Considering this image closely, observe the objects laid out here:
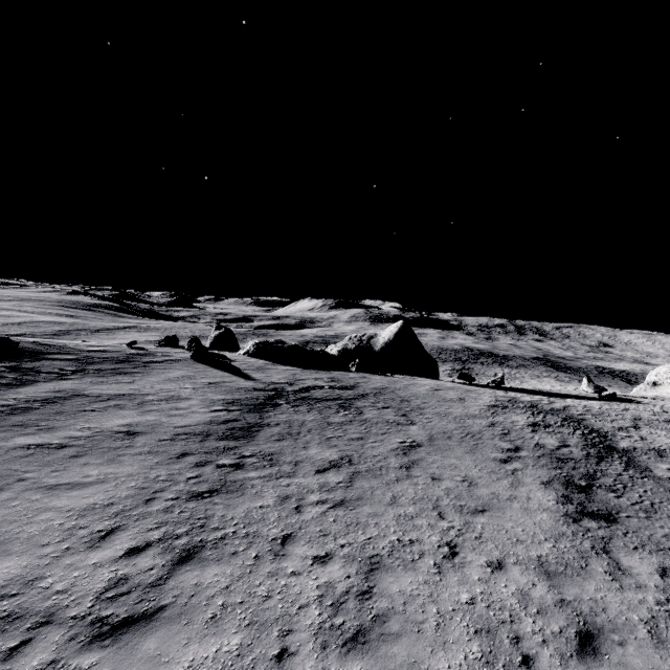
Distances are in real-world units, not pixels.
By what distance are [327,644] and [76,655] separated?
3910 millimetres

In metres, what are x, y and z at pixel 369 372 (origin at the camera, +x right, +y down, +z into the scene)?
(3.50, 3.82, 34.47)

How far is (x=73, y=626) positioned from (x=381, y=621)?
531cm

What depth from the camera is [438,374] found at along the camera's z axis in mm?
37250

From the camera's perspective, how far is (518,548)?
28.1 feet

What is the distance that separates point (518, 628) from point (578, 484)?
326 inches

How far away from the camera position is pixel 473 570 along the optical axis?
7.68m

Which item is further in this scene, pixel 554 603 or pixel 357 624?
pixel 554 603

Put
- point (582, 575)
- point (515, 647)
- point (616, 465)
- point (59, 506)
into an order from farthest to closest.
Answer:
point (616, 465) > point (59, 506) > point (582, 575) > point (515, 647)

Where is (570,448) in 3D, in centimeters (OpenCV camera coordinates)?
(1125, 544, 1603)

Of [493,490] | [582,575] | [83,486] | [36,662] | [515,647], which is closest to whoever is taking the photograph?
[36,662]

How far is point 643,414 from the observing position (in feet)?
78.9

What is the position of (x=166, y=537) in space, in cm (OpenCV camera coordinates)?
(-398, 479, 793)

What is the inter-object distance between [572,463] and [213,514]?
1445cm

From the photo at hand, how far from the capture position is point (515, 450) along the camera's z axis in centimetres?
1522

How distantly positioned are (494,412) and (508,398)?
6.31 meters

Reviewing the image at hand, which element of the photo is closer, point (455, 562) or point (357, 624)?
point (357, 624)

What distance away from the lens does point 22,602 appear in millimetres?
6004

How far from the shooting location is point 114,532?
7961 mm

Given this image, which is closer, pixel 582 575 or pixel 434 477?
pixel 582 575

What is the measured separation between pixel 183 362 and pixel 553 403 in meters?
28.3

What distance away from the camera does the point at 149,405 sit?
16.6m

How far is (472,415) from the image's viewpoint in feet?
66.0
